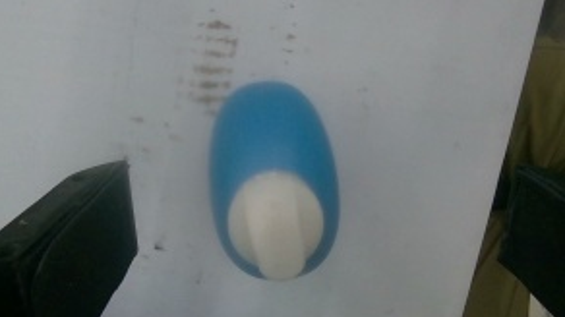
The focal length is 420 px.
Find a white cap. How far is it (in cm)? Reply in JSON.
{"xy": [275, 213], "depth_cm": 13.7}
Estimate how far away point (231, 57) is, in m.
0.317
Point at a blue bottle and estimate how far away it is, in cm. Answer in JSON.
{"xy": [273, 176], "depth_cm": 14.7}
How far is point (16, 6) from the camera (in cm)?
31.2
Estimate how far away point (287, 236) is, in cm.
13.4
